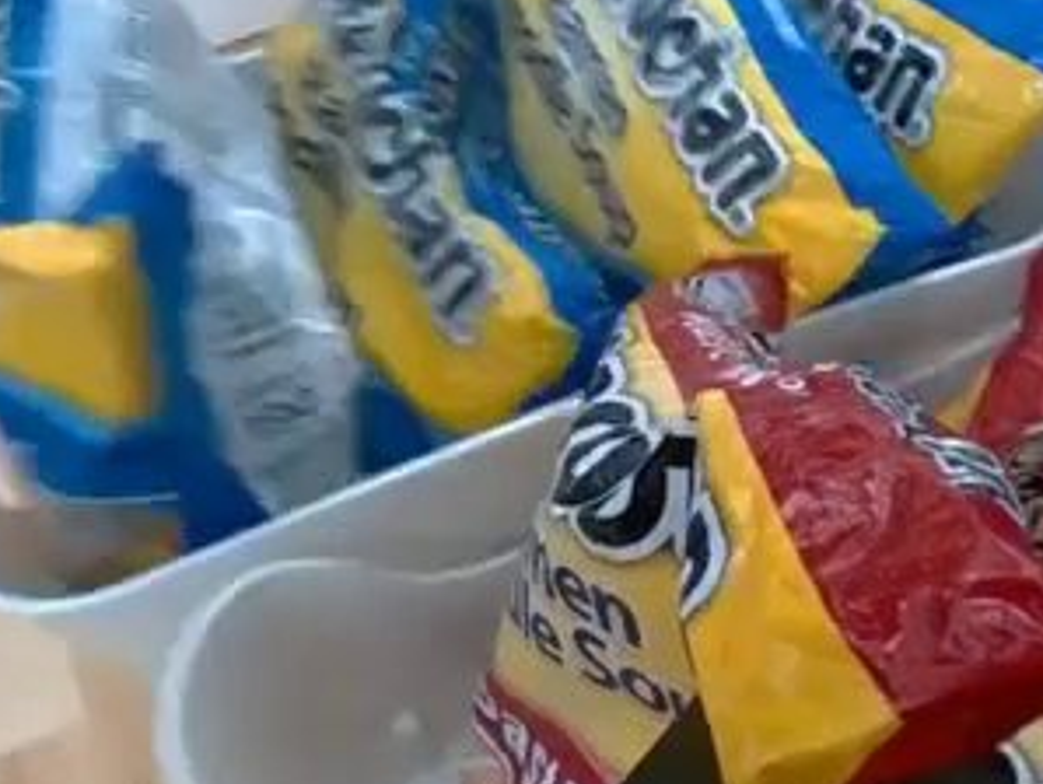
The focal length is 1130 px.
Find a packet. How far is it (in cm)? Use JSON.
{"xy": [705, 155], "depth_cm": 17.9}
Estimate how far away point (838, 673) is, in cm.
8.0
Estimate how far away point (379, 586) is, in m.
0.181
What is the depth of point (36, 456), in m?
0.158
